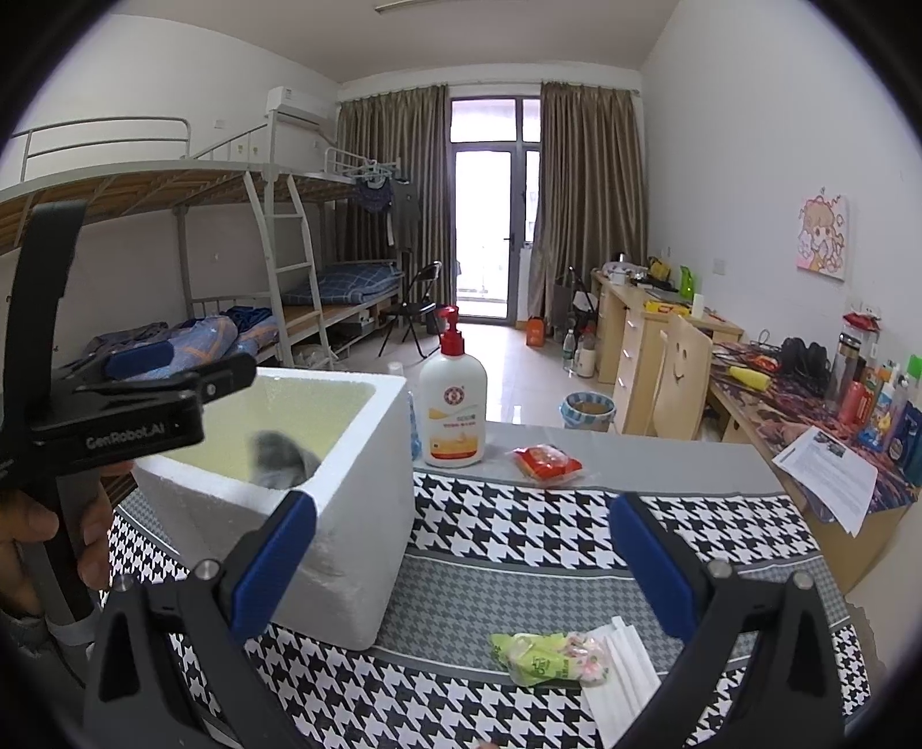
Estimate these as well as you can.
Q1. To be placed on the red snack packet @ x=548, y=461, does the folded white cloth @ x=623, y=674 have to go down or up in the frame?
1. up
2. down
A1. 1. up

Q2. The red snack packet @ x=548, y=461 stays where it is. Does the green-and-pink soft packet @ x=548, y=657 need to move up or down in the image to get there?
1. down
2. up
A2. 2. up

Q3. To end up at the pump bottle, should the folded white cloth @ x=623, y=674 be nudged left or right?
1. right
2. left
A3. 2. left

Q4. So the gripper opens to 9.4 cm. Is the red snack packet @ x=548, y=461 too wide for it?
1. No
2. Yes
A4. 1. No

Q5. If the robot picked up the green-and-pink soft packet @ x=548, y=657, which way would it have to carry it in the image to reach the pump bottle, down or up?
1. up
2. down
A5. 1. up

